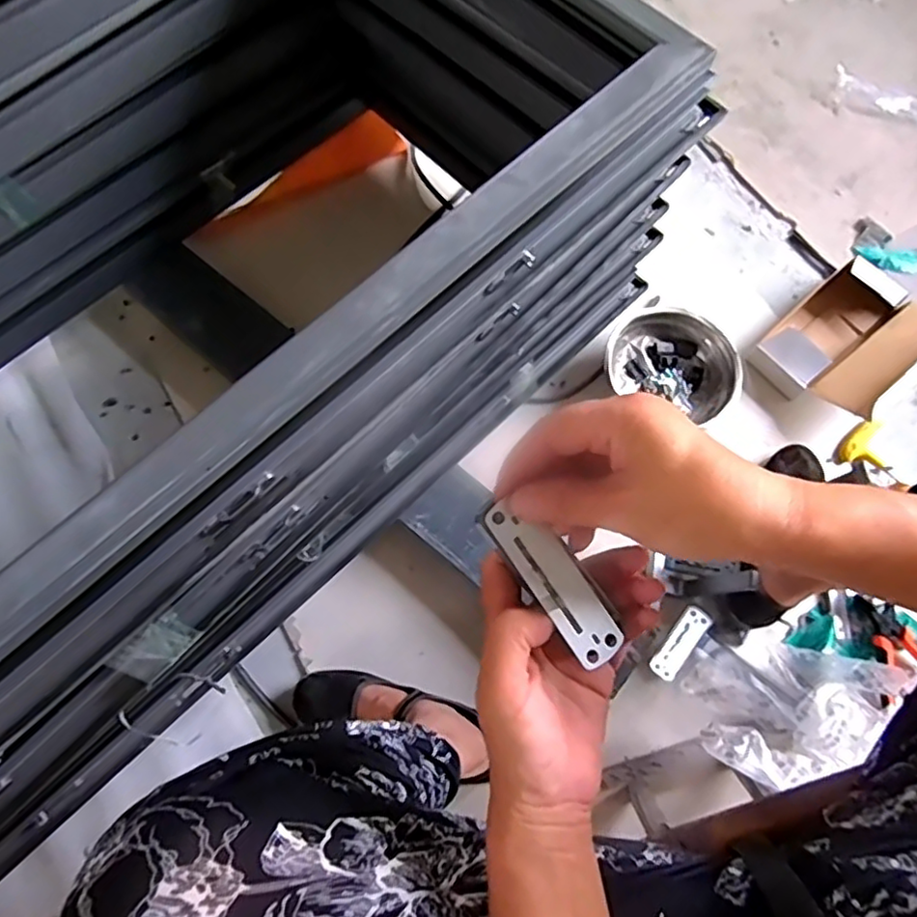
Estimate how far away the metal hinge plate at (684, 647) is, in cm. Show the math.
Edges: (702, 610), (656, 676)
Physical size ≈ 9.6 cm
Size in pixels = sqrt((702 - 656)^2 + (676 - 610)^2) = 80 px
Focal length ≈ 620 px
Distance = focal length * physical size / size in pixels = 620 * 9.6 / 80 = 74.4 cm
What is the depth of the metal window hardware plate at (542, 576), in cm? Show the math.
Edges: (491, 502), (611, 660)
Physical size ≈ 10.1 cm
Size in pixels = sqrt((611 - 491)^2 + (660 - 502)^2) = 198 px
Distance = focal length * physical size / size in pixels = 620 * 10.1 / 198 = 31.6 cm
